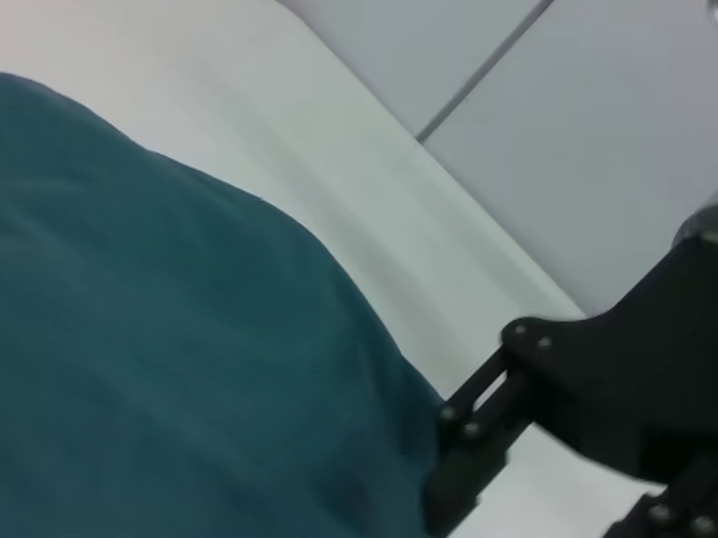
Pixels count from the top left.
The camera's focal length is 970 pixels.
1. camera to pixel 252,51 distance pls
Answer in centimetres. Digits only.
70
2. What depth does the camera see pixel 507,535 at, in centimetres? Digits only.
45
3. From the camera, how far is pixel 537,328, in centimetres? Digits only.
30
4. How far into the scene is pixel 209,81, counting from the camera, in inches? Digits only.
24
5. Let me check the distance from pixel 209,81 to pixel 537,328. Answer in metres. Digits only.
0.36
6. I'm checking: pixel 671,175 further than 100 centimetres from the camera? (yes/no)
No
